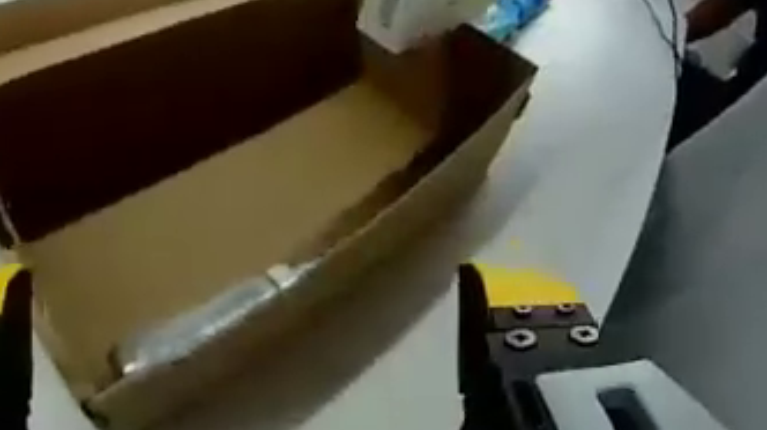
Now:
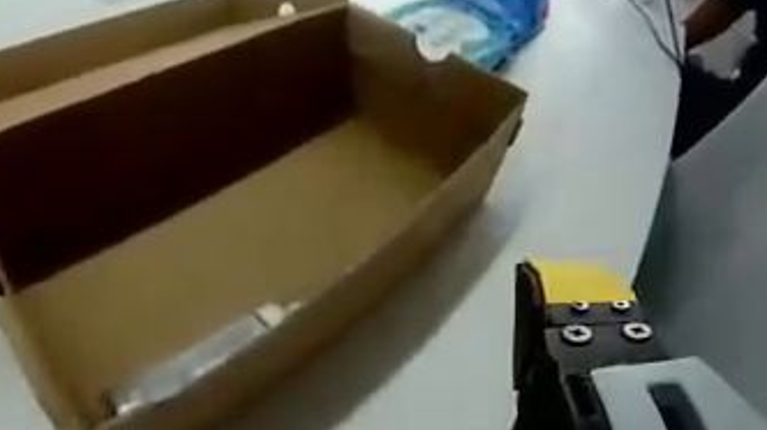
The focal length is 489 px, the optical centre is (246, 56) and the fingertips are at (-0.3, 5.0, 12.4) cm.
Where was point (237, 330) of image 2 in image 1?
[246, 289]
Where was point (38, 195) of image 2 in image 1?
[47, 147]
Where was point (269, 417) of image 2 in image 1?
[275, 378]
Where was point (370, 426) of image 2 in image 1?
[373, 392]
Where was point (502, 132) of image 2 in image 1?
[510, 105]
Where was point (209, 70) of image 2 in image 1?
[219, 28]
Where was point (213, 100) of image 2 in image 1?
[225, 56]
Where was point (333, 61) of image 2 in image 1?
[344, 24]
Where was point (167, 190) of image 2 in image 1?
[176, 146]
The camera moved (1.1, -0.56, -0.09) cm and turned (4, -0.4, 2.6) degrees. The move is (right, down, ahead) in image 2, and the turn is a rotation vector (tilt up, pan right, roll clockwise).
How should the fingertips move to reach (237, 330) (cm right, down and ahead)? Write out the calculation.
In image 1: (246, 289)
Lens distortion: too large to triangulate
Estimated depth ≈ 19.6 cm
Right of the camera ≈ -0.4 cm
Down from the camera ≈ 12.4 cm
From the fingertips = (right, down, depth) - fingertips = (-0.4, 12.4, 19.6) - (-0.3, 5.0, 12.4) = (-0.1, 7.4, 7.2) cm
Between the fingers? no
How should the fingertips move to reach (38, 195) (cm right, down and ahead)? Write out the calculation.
In image 1: (47, 147)
Lens distortion: too large to triangulate
Estimated depth ≈ 23.8 cm
Right of the camera ≈ -11.2 cm
Down from the camera ≈ 7.5 cm
From the fingertips = (right, down, depth) - fingertips = (-11.2, 7.5, 23.8) - (-0.3, 5.0, 12.4) = (-10.9, 2.5, 11.4) cm
Between the fingers? no
